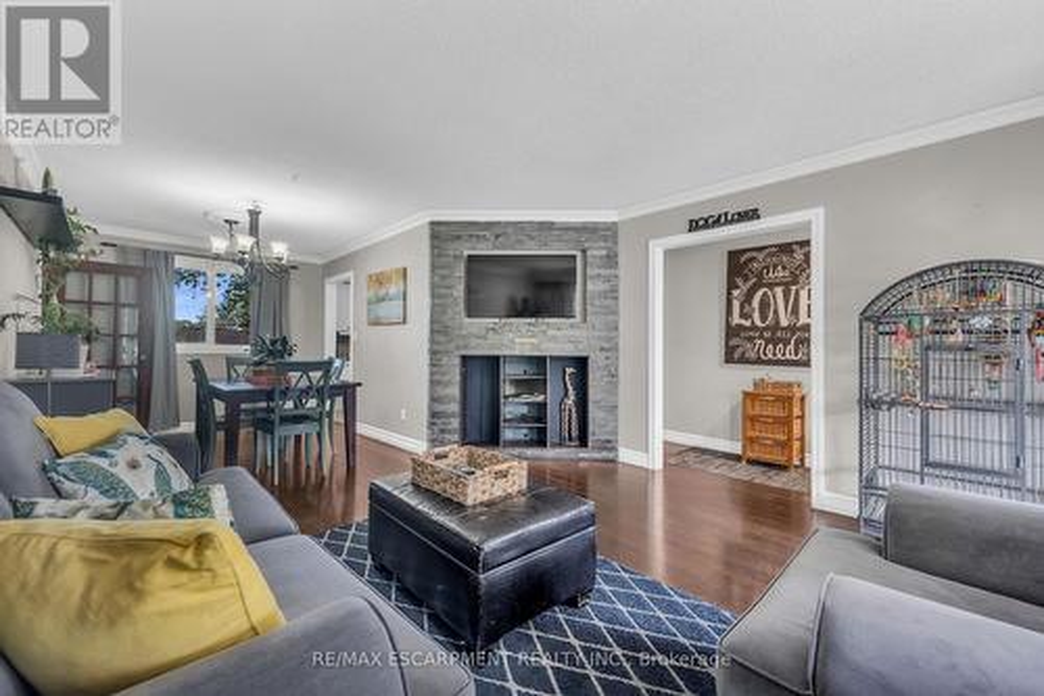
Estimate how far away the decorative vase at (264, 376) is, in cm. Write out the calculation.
Edge pixels: (246, 375), (282, 379)
Real size ≈ 30.7 cm
Size in pixels = √((282 - 246)² + (379 - 375)²) = 36 px
Focal length ≈ 470 px
Depth = focal length × real size / size in pixels = 470 × 30.7 / 36 = 400.8 cm
